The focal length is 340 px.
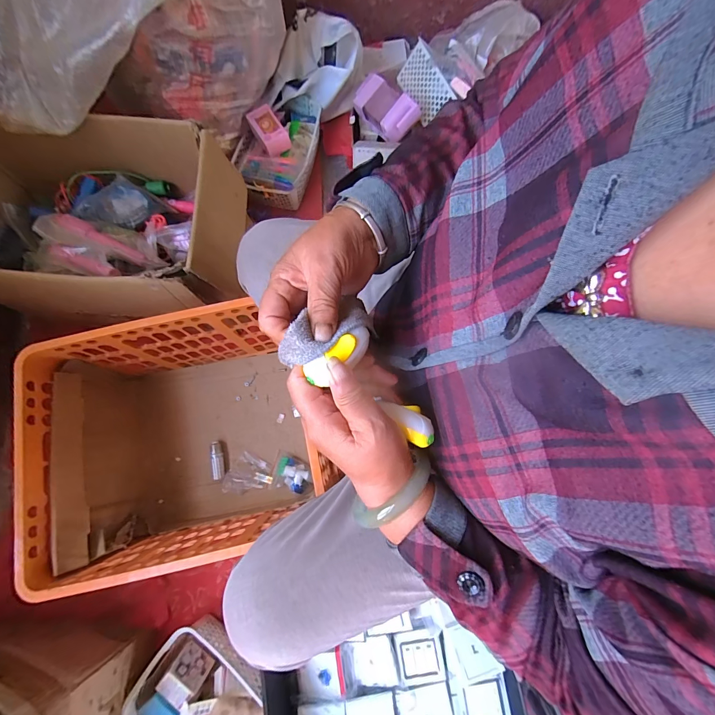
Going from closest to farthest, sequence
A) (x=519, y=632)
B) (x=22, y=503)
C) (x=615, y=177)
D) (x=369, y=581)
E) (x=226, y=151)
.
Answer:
(x=615, y=177) → (x=519, y=632) → (x=369, y=581) → (x=22, y=503) → (x=226, y=151)

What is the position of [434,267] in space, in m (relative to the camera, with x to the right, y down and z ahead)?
(0.060, -0.070, 0.263)

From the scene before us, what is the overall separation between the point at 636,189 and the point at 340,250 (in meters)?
0.166

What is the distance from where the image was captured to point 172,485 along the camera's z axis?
2.582 feet

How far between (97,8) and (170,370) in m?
0.669

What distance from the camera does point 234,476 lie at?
0.776 meters

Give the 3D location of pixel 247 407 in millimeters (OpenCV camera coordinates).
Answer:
(-269, 123, 829)

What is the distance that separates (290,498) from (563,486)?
671 mm

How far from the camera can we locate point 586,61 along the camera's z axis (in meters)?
0.181

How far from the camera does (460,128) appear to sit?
29.2 centimetres

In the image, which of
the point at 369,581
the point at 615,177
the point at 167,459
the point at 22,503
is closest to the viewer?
the point at 615,177

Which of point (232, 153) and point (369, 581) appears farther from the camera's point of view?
point (232, 153)

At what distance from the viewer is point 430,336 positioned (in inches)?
10.38

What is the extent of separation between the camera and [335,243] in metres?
0.248

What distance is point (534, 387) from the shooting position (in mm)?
192

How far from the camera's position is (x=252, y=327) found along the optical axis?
692 millimetres

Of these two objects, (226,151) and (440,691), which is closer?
(440,691)

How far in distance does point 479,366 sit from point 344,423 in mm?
99

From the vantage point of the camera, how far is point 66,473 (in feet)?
1.964

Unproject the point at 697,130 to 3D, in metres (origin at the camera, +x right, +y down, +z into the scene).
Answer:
(0.122, -0.081, 0.122)

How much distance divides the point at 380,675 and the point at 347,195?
2.678 ft

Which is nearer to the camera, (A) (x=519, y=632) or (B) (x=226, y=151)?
(A) (x=519, y=632)

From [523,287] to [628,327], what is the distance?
0.071m
